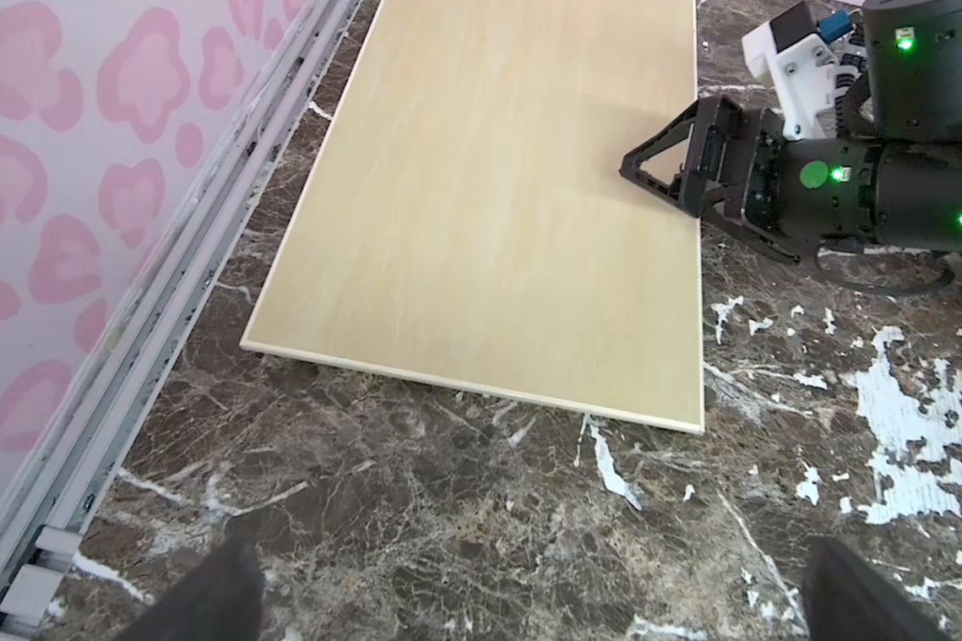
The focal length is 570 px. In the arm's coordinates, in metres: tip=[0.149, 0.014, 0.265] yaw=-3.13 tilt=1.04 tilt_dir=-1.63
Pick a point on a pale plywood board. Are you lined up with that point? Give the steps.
Pale plywood board: at (477, 263)
Where the gripper would land if lowered vertically: (473, 608)
Error right in the image ≈ -0.009 m
Error up in the image ≈ 0.200 m
Image right, in the arm's axes = (cos(yaw), sin(yaw)) = (cos(-3.13), sin(-3.13)) = (-1.000, -0.012)
Image up, in the arm's axes = (-sin(yaw), cos(yaw)) = (0.012, -1.000)
Move = error right × image right + error up × image up = -0.009 × (-1.000, -0.012) + 0.200 × (0.012, -1.000) = (0.011, -0.200) m
New position = tip + move = (0.149, 0.014) + (0.011, -0.200) = (0.160, -0.186) m
Length of the move = √(0.011² + (-0.200)²) = 0.200 m
Lined up (within 0.02 m)? 0.200 ≥ 0.02, so no
